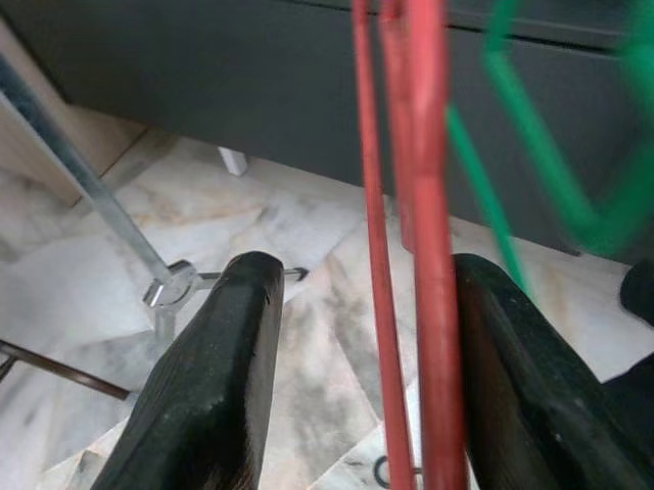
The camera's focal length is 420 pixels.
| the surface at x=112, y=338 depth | 87 cm |
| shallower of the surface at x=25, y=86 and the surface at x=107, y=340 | the surface at x=25, y=86 |
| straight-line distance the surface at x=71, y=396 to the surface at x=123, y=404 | 11 cm |
